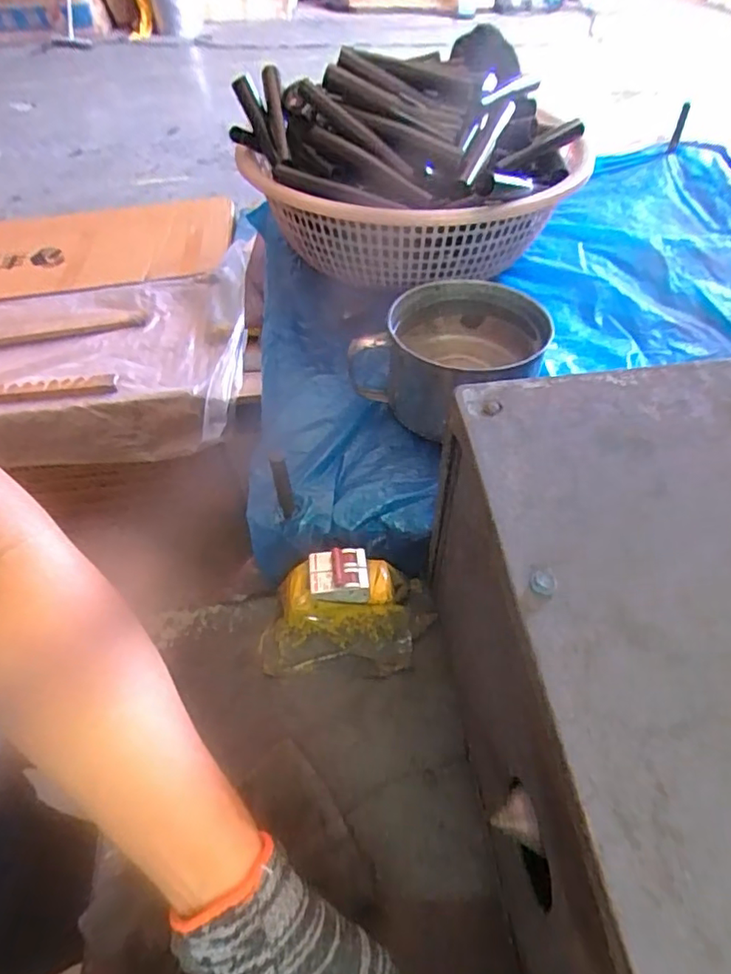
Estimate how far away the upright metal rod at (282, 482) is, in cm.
42.9
